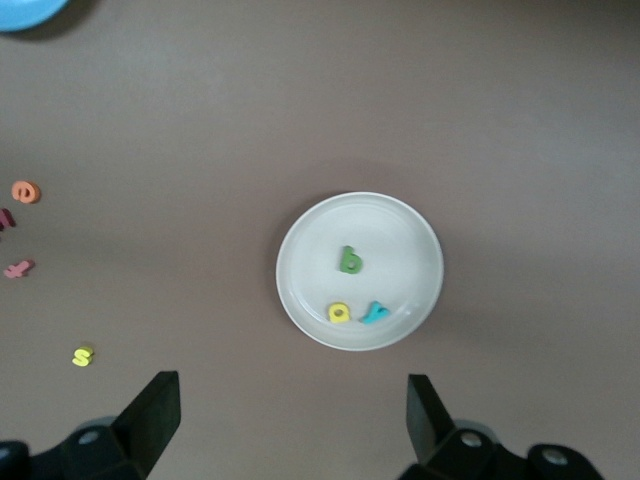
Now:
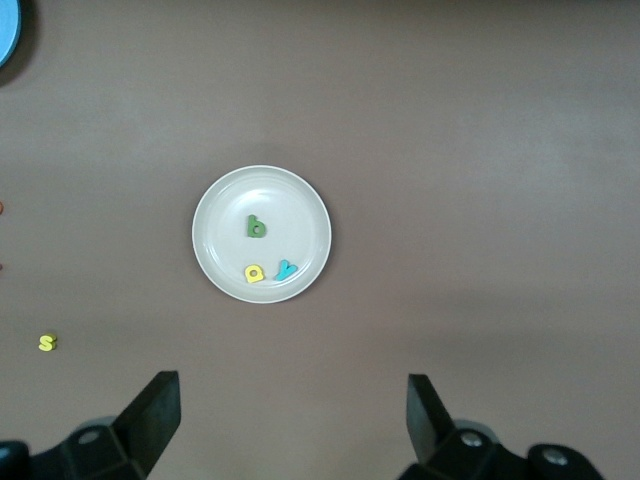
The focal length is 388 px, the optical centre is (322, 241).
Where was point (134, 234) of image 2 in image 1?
[201, 248]
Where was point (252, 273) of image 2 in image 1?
[337, 312]
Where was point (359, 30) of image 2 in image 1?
[521, 37]
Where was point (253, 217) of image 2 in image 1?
[349, 249]
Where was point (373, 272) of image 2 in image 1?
[473, 326]
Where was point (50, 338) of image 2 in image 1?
[87, 353]
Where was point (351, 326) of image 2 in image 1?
[435, 380]
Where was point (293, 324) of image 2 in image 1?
[371, 371]
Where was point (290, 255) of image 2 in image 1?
[384, 297]
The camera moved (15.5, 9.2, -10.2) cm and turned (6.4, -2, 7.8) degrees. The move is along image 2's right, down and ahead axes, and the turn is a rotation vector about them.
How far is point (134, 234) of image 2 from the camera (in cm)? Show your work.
In image 1: (201, 248)
Lens distortion: small
With the camera's turn undone = (201, 248) rotated by (-6.4, 2, -7.8) degrees = (219, 307)
Parallax in x = 219 - 134 = 85 px
Pixels from centre = 219 - 322 = -103 px
Depth = (focal length * move right - pixels from centre * move ahead) / parallax = (388 * 15.5 - (-103) * (-10.2)) / 85 = (6014 - 1050.6) / 85 = 4963.4 / 85 = 58.4 cm
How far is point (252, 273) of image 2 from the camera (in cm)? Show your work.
In image 1: (337, 312)
Lens distortion: small
With the camera's turn undone = (337, 312) rotated by (-6.4, 2, -7.8) degrees = (364, 354)
Parallax in x = 364 - 252 = 112 px
Pixels from centre = 364 - 322 = 42 px
Depth = (focal length * move right - pixels from centre * move ahead) / parallax = (388 * 15.5 - 42 * (-10.2)) / 112 = (6014 - (-428.4)) / 112 = 6442.4 / 112 = 57.5 cm
